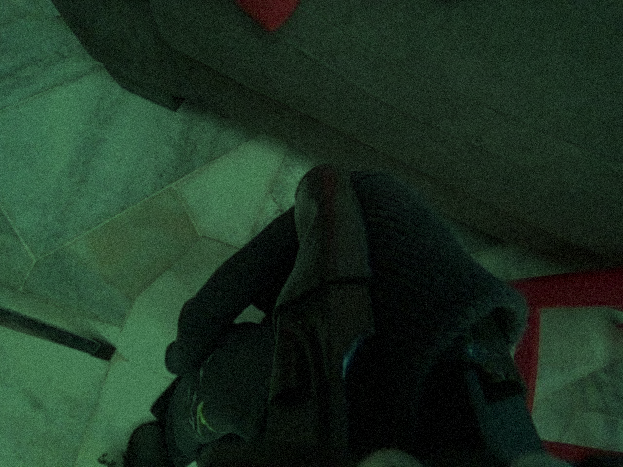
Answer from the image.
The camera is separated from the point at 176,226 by 70.3 centimetres.
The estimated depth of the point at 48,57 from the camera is 76.1 centimetres.
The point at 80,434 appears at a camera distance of 58.6 centimetres.
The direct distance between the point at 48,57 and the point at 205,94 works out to 38.9 centimetres.
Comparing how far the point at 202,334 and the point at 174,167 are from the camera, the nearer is the point at 202,334.
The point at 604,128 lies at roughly 41.3 centimetres from the camera.
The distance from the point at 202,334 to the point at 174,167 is 63.2 centimetres.
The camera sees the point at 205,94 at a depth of 62.3 centimetres.
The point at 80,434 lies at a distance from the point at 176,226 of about 34.7 centimetres.
